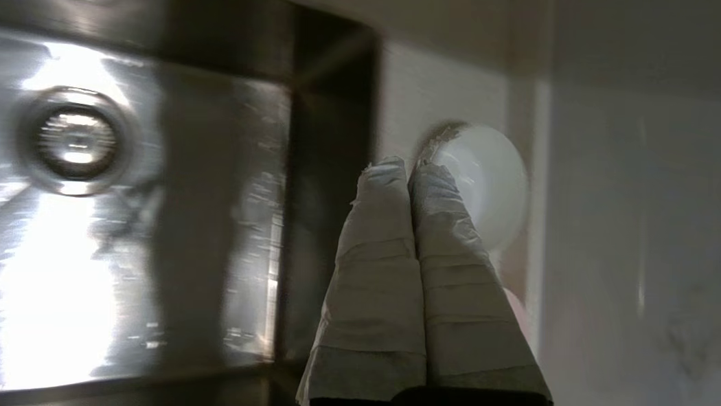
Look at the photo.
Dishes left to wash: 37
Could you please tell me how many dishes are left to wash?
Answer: 37 dishes
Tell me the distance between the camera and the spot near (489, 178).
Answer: 47.5 centimeters
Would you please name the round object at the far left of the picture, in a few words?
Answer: A sink drain
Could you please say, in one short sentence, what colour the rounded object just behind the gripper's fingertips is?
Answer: The rounded object is white.
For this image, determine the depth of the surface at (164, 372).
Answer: 51.4 centimeters
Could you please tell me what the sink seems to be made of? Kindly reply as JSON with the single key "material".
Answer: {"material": "metal"}
